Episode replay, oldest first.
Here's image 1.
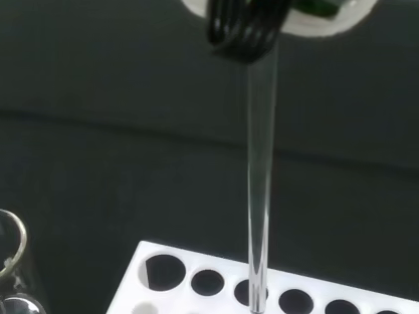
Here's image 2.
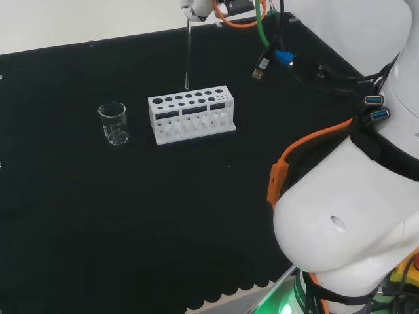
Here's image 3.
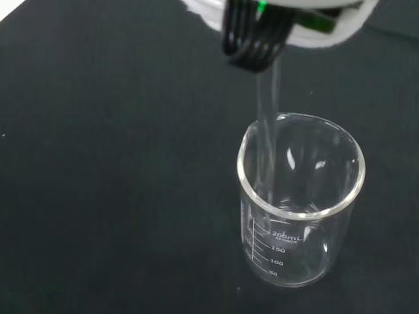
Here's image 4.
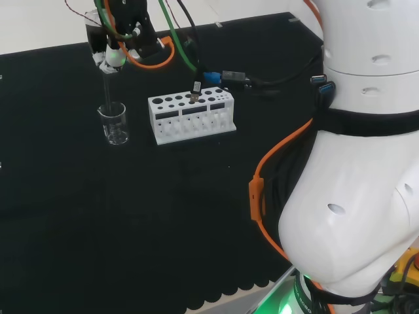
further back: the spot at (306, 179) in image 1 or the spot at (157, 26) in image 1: spot at (157, 26) in image 1
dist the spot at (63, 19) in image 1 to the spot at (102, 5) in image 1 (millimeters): 58
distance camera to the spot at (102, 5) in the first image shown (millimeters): 809
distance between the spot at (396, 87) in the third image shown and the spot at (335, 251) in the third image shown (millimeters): 177
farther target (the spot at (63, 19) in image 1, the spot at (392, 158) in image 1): spot at (63, 19) in image 1
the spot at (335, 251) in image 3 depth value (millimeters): 327
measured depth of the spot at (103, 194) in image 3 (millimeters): 389
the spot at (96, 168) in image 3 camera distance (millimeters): 403
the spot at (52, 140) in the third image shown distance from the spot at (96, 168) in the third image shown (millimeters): 48
